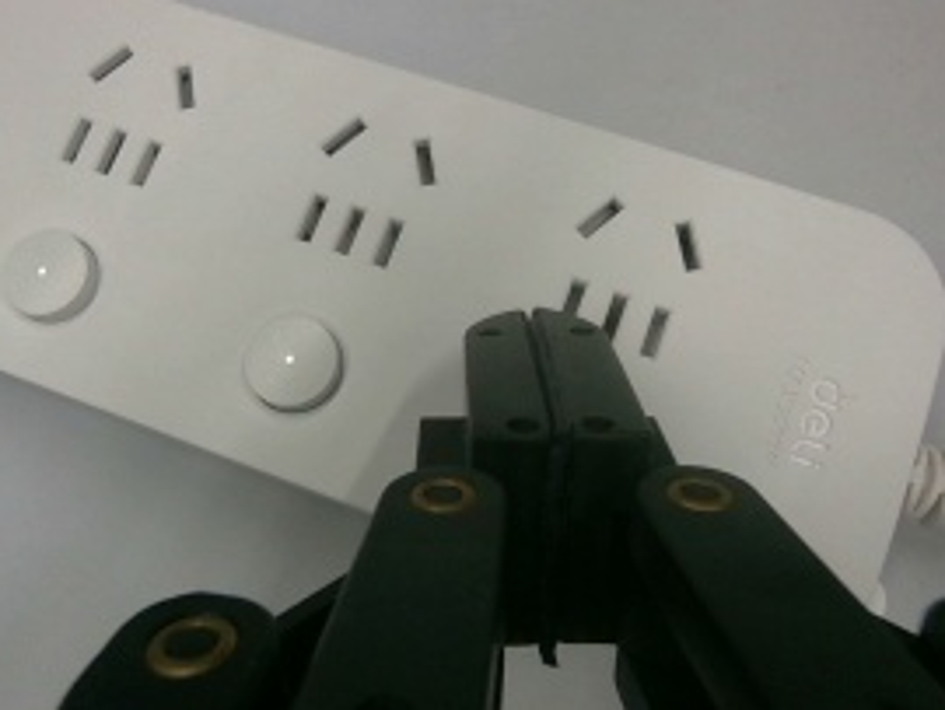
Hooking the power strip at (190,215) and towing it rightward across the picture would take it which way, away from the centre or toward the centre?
toward the centre
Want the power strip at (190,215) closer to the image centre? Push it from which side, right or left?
left
